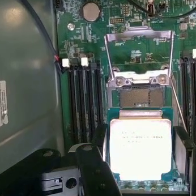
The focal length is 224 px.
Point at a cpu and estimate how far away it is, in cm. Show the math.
Position in the image: (140, 146)
Endpoints: (140, 109), (140, 180)
Size in the image = 180 - 109 = 71 px
True size: about 4.4 cm
Distance from the camera = focal length * true size / size in the image = 224 * 4.4 / 71 = 13.9 cm
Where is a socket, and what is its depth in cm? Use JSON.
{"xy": [138, 97], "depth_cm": 24.4}
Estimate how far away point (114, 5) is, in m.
0.248
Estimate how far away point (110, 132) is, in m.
0.139
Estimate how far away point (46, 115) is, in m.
0.222
